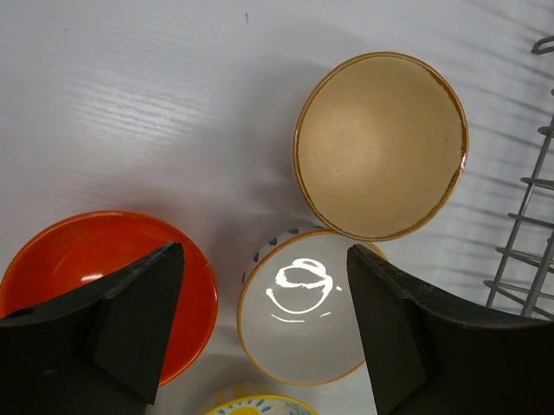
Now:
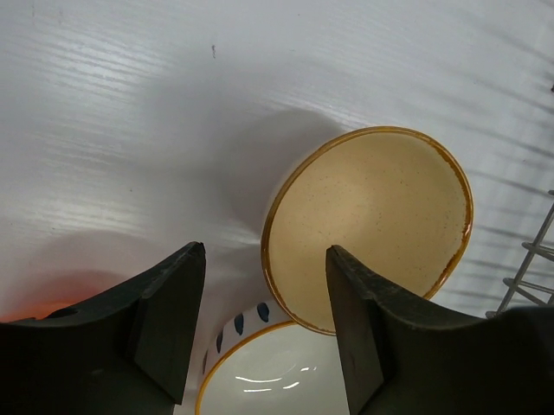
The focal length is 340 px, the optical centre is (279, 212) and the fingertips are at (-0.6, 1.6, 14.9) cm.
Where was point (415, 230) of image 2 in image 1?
[422, 158]
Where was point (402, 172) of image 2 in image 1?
[405, 108]
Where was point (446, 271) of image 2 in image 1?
[450, 186]
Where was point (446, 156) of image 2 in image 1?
[439, 79]
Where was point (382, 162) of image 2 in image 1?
[386, 99]
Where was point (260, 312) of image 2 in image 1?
[293, 230]
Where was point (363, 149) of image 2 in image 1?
[367, 84]
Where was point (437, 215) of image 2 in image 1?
[438, 141]
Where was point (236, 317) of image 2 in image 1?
[270, 240]
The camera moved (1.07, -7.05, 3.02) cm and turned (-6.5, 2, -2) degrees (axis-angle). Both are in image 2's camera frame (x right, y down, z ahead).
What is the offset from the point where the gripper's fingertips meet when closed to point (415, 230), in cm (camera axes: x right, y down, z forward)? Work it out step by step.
Match in image 1: (422, 158)
Lens distortion: small
With the camera's turn undone = (422, 158) rotated by (6.5, -2, 2) degrees = (414, 124)
Shift in y = 124 − 230 = -106 px
Pixels from centre = 124 − 212 = -88 px
Depth = (focal length × move down − pixels from centre × move ahead) ÷ shift = (340 × (-7.05) − (-88) × 3.02) ÷ (-106) = (-2397 − (-265.76)) ÷ (-106) = -2131.24 ÷ (-106) = 20.1 cm
Right of the camera = (x − centre x) × depth ÷ focal length = (415 − 279) × 20.1 ÷ 340 = 8.0 cm
Down from the camera = (y − centre y) × depth ÷ focal length = (230 − 212) × 20.1 ÷ 340 = 1.1 cm
From the fingertips = (right, down, depth) − fingertips = (8.0, 1.1, 20.1) − (-0.6, 1.6, 14.9) = (8.6, -0.5, 5.2) cm
Would closing now pinch that exact spot? no
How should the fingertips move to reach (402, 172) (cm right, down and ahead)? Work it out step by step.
Match in image 1: (405, 108)
Lens distortion: small
With the camera's turn undone = (405, 108) rotated by (6.5, -2, 2) degrees = (401, 70)
Shift in y = 70 − 172 = -102 px
Pixels from centre = 70 − 212 = -142 px
Depth = (focal length × move down − pixels from centre × move ahead) ÷ shift = (340 × (-7.05) − (-142) × 3.02) ÷ (-102) = (-2397 − (-428.84)) ÷ (-102) = -1968.16 ÷ (-102) = 19.3 cm
Right of the camera = (x − centre x) × depth ÷ focal length = (402 − 279) × 19.3 ÷ 340 = 7.0 cm
Down from the camera = (y − centre y) × depth ÷ focal length = (172 − 212) × 19.3 ÷ 340 = -2.3 cm
From the fingertips = (right, down, depth) − fingertips = (7.0, -2.3, 19.3) − (-0.6, 1.6, 14.9) = (7.6, -3.9, 4.4) cm
Would closing now pinch that exact spot? no
